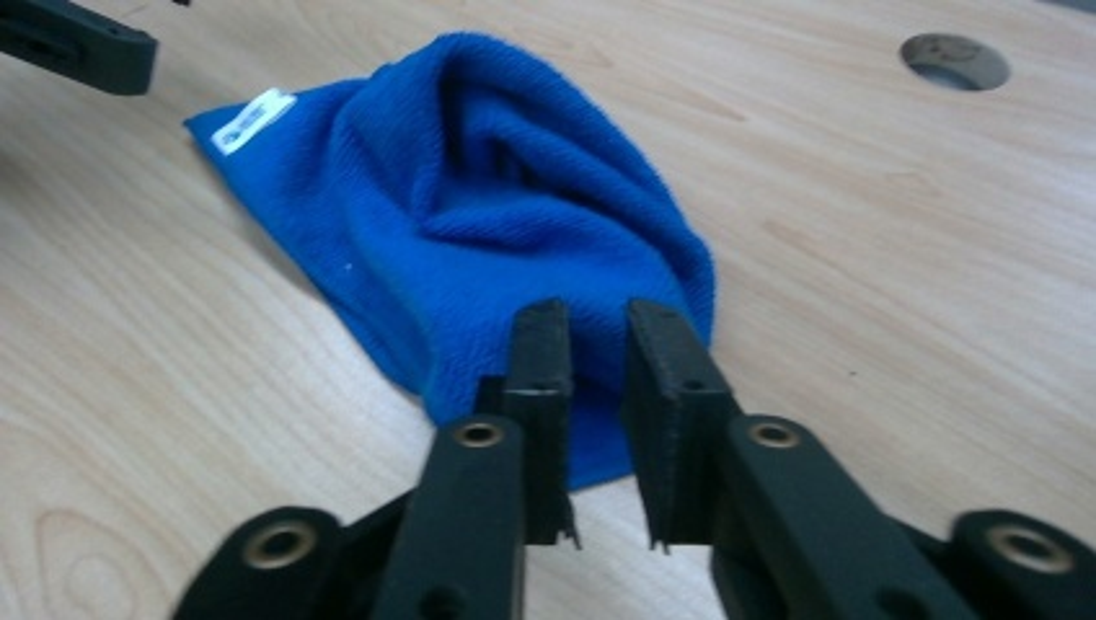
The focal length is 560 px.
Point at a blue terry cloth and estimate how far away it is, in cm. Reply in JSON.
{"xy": [458, 197], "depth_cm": 17.8}
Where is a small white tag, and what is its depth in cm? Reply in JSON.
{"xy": [272, 104], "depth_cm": 22.1}
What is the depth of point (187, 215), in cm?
22.7
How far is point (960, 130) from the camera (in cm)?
24.6
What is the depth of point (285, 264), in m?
0.211
